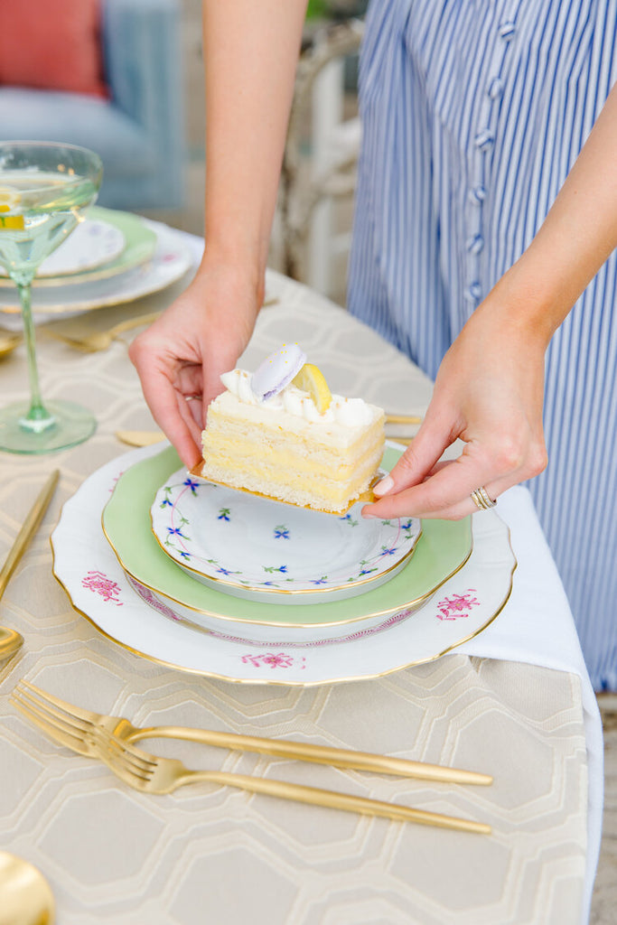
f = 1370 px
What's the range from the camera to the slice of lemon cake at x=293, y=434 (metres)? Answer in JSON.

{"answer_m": 0.775}

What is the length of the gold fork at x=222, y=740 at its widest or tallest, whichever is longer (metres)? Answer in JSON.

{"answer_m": 0.228}

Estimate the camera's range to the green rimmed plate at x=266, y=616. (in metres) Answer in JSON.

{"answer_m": 0.689}

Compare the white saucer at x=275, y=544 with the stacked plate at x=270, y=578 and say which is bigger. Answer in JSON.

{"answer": "stacked plate"}

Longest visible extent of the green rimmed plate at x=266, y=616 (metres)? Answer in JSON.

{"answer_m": 0.174}

